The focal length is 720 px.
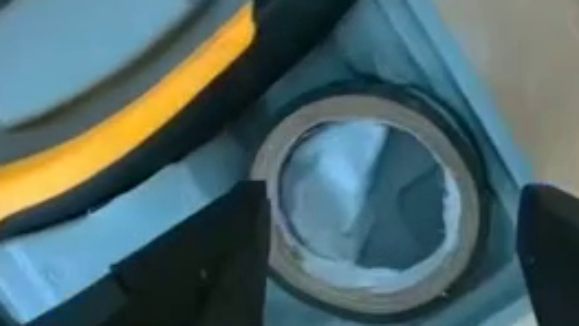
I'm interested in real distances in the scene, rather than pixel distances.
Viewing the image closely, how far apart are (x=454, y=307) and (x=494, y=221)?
0.057 feet

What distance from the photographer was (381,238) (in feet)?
0.417

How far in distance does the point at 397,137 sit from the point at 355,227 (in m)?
0.017

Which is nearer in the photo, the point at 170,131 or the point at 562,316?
the point at 562,316

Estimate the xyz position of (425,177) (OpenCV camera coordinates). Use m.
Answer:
(0.024, 0.002, 0.126)

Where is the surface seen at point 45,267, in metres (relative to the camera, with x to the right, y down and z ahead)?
(-0.042, 0.018, 0.131)

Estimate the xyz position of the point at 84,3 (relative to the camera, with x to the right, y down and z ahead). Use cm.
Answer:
(-3.6, -2.8, 12.6)

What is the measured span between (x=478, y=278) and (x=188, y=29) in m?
0.069

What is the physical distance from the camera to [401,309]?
0.125 m

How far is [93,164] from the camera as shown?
0.402 ft

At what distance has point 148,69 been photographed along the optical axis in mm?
129

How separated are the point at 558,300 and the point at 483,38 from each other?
0.067 metres

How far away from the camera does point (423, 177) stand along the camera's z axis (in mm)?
126

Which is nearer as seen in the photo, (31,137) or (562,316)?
(562,316)

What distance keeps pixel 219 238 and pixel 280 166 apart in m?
0.041

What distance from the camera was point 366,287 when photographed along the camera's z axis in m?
0.126

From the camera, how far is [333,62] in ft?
0.412

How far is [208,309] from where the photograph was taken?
0.245 feet

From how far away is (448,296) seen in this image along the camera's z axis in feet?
0.419

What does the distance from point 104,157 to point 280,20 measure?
0.122ft
